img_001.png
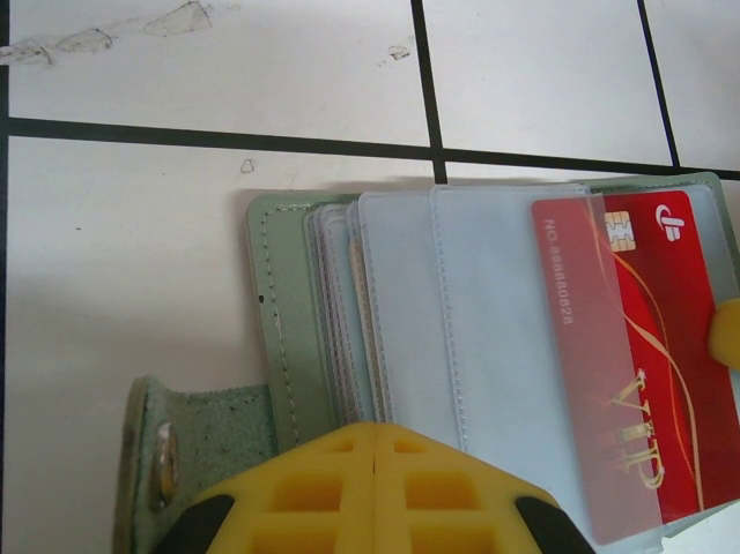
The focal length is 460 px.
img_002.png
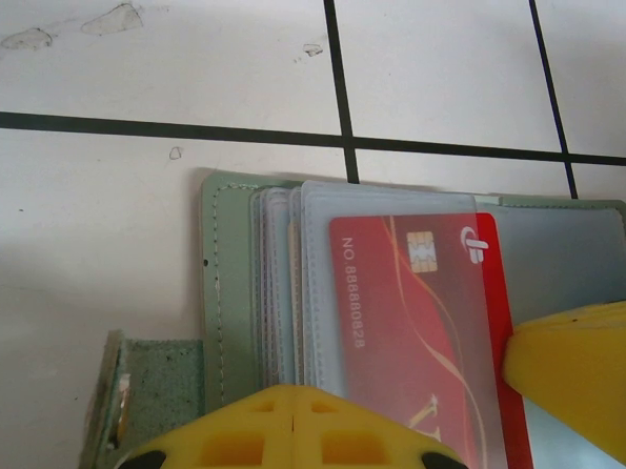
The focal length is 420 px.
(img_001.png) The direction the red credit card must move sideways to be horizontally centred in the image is left.
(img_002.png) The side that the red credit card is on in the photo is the right.
